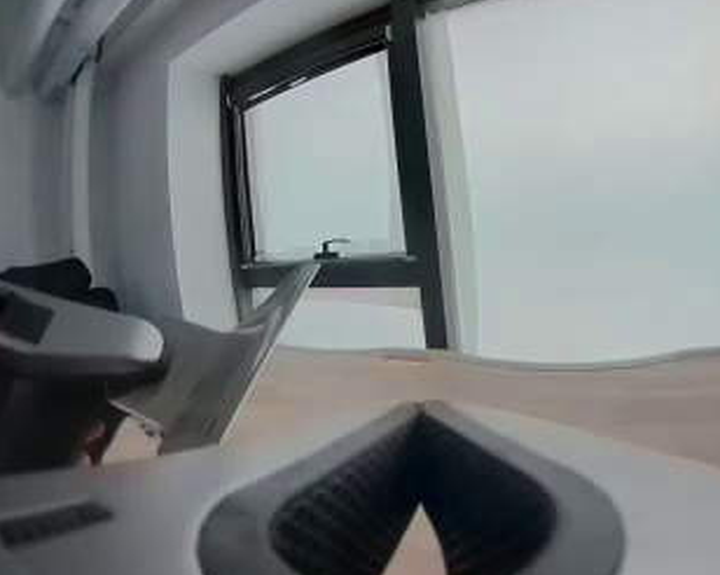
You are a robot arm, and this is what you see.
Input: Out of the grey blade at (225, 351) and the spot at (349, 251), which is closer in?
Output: the grey blade at (225, 351)
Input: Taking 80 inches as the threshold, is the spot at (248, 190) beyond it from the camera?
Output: no
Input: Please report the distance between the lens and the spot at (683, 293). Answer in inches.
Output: 28.6 inches
